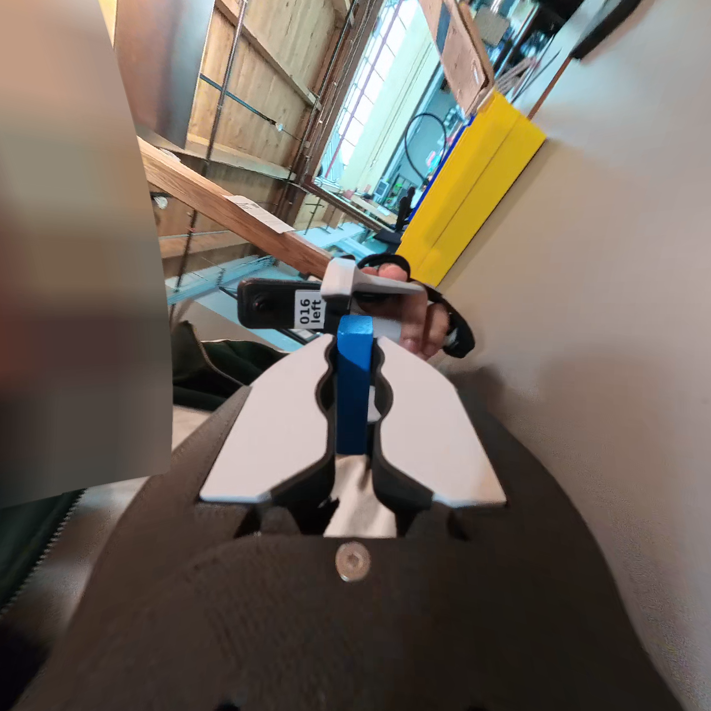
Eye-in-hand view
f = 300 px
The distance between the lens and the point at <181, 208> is 3.886 m.
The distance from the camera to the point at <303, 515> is 0.074 m.
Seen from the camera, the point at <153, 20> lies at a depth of 1.736 m.
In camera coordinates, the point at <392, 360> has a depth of 0.111 m.
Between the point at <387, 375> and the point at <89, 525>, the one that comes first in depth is the point at <387, 375>.
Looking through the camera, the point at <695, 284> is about 0.125 m away.
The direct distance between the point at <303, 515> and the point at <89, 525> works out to 0.219 m.
